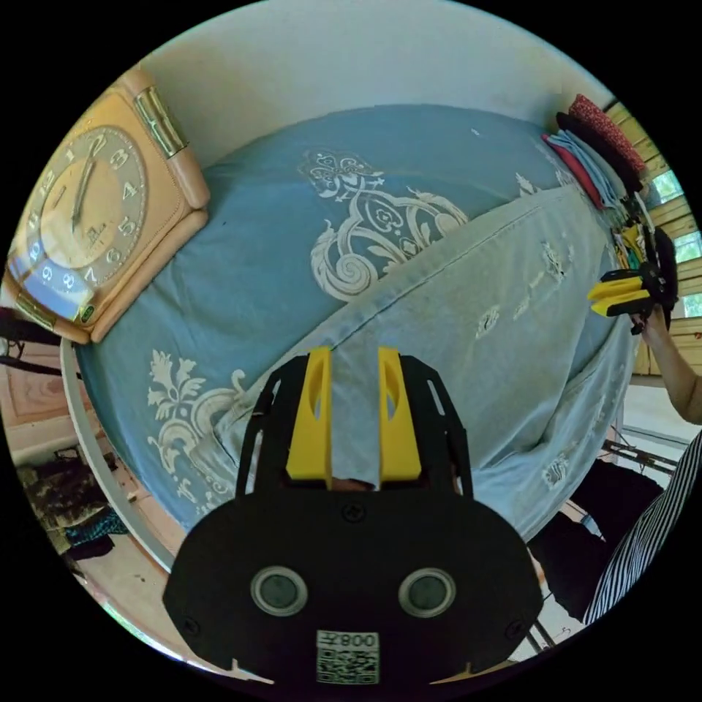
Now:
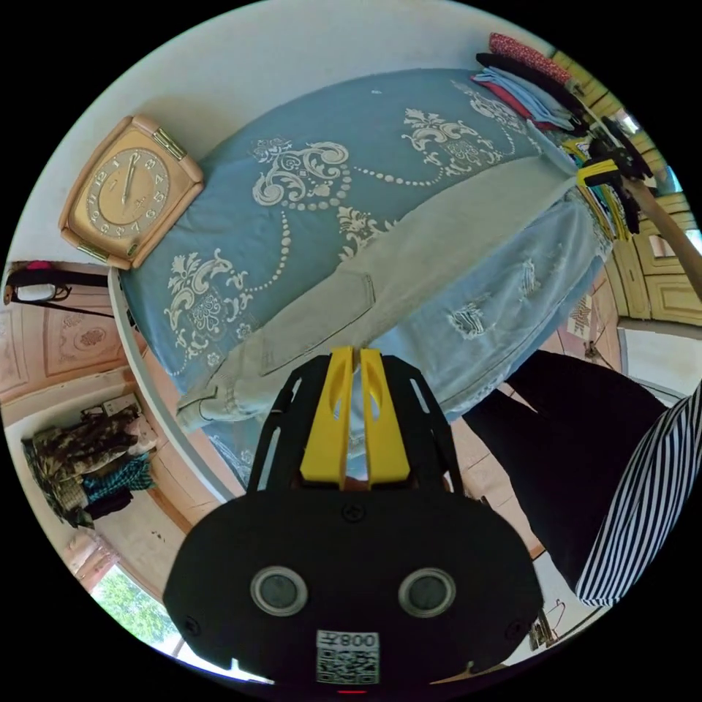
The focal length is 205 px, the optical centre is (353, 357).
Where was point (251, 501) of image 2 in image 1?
on the gripper
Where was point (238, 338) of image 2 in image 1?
hidden
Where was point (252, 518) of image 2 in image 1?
on the gripper
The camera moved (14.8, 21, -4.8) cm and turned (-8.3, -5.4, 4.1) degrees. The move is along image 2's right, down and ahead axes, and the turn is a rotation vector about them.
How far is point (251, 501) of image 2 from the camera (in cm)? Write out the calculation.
Match in image 1: it moves with the camera, so can't triangulate
Depth by eye ≈ 4.7 cm
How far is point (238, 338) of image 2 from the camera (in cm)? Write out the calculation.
Match in image 1: hidden, so can't triangulate
Depth by eye ≈ 33.5 cm
